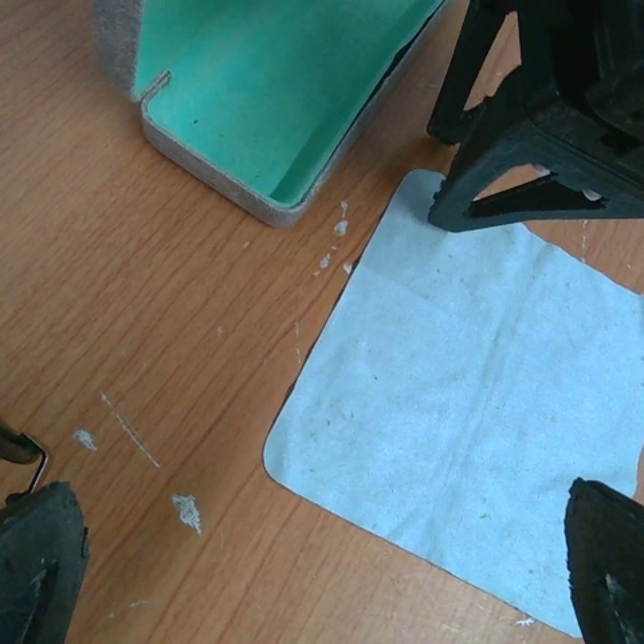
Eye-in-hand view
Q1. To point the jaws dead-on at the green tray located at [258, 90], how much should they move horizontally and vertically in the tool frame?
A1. left: 1.0 inches / up: 2.7 inches

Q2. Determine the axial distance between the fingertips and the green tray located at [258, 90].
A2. approx. 6.2 inches

